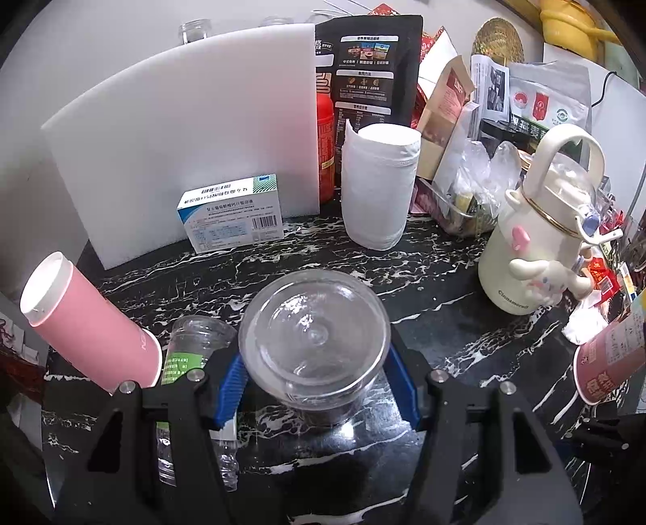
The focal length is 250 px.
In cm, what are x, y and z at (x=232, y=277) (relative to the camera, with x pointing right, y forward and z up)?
(-9.8, 27.1, -2.2)

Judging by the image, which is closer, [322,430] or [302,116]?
[322,430]

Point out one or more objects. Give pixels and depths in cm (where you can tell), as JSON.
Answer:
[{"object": "medicine box", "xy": [229, 213], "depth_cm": 27.0}, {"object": "pink tumbler", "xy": [89, 318]}, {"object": "clear glass cup", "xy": [315, 343]}, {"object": "cream Cinnamoroll bottle", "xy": [537, 225]}, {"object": "black marble counter", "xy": [444, 343], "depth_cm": 20.2}, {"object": "clear plastic bottle", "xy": [189, 355]}]

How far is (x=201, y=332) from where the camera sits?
160 millimetres

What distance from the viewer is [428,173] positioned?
1.018 ft

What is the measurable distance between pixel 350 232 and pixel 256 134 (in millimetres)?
162

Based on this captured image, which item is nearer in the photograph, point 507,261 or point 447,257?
point 507,261

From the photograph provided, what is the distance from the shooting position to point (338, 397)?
77mm

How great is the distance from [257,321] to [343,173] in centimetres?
23.4

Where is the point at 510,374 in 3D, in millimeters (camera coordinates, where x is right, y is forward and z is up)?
(187, 168, -113)

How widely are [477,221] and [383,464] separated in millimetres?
277

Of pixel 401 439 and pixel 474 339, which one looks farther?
pixel 474 339

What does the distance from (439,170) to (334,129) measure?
0.161 metres

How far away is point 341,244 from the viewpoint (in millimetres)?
301

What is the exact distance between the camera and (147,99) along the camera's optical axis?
0.576ft

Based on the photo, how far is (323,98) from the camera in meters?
0.268

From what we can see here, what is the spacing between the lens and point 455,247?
29.2 cm

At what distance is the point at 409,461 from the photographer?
132 mm
